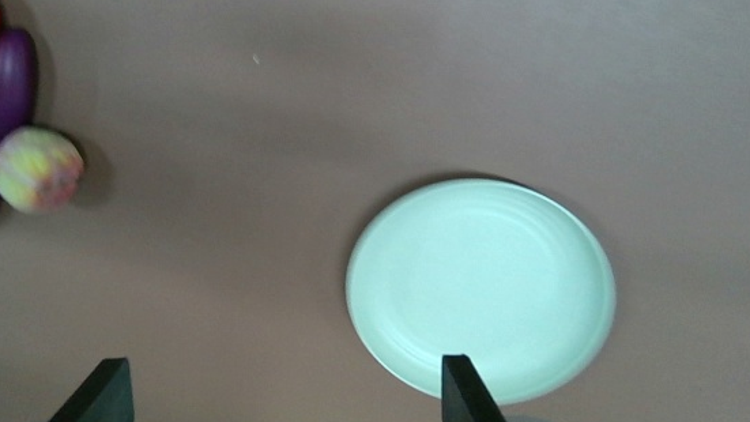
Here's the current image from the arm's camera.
For the next grasp on the eggplant at x=11, y=78, shift left or shift right?
[A] left [B] right
A
For the next grasp on the plate at x=477, y=268, shift left or shift right?
[A] left [B] right
B
How much farther forward along the gripper's pointing direction is the eggplant at x=11, y=78 than the fingertips?
[A] 0.33 meters [B] 0.59 meters
A
How far in front of the end effector tip, along its axis, is the plate at x=477, y=268?
[A] 0.70 meters [B] 0.30 meters [C] 1.07 meters [D] 0.46 meters
B
